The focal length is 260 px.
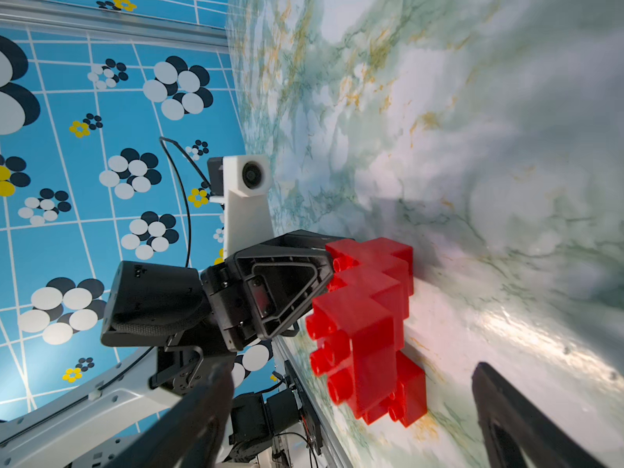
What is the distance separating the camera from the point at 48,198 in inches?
24.49

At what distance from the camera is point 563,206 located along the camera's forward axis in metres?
0.079

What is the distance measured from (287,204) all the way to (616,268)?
33.6 cm

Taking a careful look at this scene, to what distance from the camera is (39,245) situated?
2.062ft

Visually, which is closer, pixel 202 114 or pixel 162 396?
pixel 162 396

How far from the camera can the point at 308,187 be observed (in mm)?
296

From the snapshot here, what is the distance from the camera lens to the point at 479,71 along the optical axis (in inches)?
3.87

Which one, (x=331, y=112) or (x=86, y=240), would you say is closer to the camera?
(x=331, y=112)

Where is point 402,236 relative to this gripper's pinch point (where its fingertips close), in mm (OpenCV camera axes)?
(45, -48, 66)

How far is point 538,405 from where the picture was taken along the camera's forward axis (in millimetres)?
99

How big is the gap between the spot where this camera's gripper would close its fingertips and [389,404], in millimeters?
100

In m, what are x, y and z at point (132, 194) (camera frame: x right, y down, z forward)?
(-0.409, -0.088, 0.666)

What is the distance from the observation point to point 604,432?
80mm

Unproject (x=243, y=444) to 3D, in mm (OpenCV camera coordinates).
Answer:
(-115, 340, 477)

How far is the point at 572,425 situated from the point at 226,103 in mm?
789

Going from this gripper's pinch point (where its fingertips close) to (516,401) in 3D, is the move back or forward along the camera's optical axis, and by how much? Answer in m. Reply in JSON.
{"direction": "back", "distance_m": 0.026}

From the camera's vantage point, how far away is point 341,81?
196 mm

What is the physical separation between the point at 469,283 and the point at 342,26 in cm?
18.3

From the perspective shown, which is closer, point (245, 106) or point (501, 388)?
point (501, 388)

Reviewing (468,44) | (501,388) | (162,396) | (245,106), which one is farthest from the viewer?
(245,106)

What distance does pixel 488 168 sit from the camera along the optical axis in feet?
0.334

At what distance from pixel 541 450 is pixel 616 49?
0.102m

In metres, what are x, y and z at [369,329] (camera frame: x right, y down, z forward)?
(0.020, 0.030, 0.088)

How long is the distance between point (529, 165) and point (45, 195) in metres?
0.824

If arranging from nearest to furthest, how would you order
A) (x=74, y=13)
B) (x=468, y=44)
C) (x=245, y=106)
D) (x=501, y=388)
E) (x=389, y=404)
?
1. (x=501, y=388)
2. (x=468, y=44)
3. (x=389, y=404)
4. (x=245, y=106)
5. (x=74, y=13)

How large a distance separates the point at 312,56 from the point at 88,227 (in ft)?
2.146

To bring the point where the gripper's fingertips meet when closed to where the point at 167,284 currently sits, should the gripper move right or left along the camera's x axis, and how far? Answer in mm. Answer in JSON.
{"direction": "left", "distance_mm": 141}
